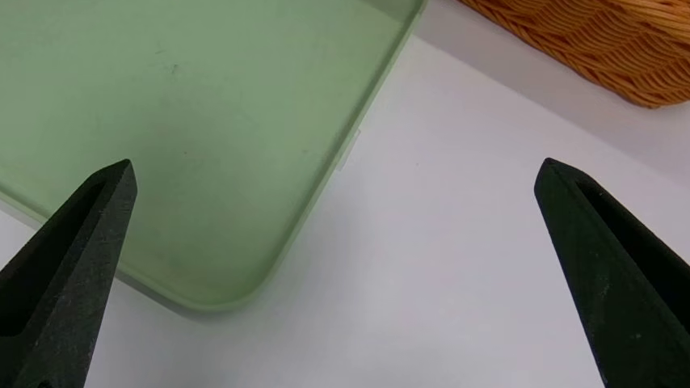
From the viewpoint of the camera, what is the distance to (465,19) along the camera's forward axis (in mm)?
362

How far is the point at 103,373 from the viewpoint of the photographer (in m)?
0.229

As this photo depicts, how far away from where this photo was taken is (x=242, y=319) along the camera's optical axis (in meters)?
0.255

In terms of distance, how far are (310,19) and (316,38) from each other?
0.014m

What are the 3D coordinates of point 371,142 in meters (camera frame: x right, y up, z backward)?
(0.014, 0.030, -0.310)

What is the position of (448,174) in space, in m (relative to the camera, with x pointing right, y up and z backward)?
(0.059, 0.011, -0.314)

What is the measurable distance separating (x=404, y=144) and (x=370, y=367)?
5.06 inches

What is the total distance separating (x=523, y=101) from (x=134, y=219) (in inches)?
9.77

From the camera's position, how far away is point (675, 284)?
86mm

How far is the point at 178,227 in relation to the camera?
0.261 m

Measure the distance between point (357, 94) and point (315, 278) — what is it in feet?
0.377

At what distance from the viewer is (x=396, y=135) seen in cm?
31.6

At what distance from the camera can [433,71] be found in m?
0.340

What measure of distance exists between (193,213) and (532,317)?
19.0 centimetres

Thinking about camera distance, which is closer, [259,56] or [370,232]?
[370,232]

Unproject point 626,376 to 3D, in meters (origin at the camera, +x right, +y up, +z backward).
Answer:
(0.044, -0.029, -0.087)

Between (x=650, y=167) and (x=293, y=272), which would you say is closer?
(x=293, y=272)

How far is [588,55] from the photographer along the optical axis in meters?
0.351

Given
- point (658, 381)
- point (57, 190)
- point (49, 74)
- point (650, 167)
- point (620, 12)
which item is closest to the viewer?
point (658, 381)

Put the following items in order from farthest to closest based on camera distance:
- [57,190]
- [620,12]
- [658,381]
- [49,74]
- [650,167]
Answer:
[650,167] → [620,12] → [49,74] → [57,190] → [658,381]

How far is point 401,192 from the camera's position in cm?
30.2

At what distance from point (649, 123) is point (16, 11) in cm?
40.0

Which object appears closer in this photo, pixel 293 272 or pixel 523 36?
pixel 293 272
